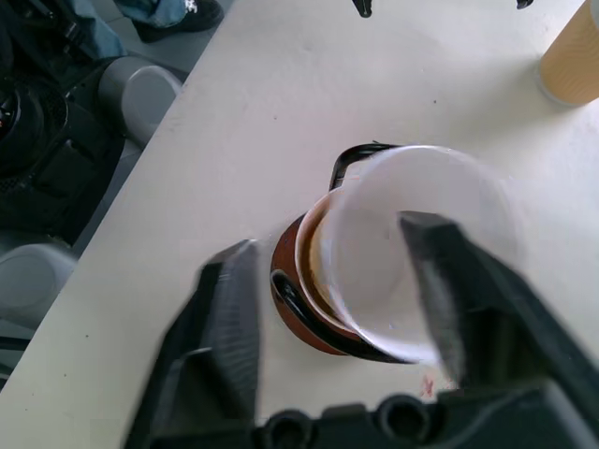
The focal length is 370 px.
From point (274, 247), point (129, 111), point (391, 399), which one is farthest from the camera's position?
point (129, 111)

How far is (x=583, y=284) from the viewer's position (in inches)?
10.78

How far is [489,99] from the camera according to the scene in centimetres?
31.0

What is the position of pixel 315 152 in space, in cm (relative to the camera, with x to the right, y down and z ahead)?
(1.6, -5.4, 28.2)

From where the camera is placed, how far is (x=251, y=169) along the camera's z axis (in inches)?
10.78

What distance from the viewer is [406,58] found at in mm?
313

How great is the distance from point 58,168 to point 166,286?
213 mm

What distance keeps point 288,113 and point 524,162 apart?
19.4 centimetres

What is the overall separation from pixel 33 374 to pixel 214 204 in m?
0.157

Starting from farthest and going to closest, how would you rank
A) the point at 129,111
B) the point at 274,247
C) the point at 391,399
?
the point at 129,111 → the point at 274,247 → the point at 391,399

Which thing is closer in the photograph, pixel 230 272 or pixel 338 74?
pixel 230 272

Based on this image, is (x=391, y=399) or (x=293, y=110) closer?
(x=391, y=399)

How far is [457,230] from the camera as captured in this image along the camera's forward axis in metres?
0.079

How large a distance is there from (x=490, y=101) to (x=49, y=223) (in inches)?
17.71

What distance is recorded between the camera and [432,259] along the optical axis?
0.261ft

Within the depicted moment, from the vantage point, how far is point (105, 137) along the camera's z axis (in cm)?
41.1

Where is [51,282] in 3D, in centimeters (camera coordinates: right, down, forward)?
(-24.8, 5.9, 37.0)

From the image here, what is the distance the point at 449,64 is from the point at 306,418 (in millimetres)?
333

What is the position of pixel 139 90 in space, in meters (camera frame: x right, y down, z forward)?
(-0.172, -0.149, 0.407)

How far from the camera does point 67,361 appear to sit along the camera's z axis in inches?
9.16

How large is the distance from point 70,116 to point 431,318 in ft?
1.310

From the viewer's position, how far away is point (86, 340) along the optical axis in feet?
0.777
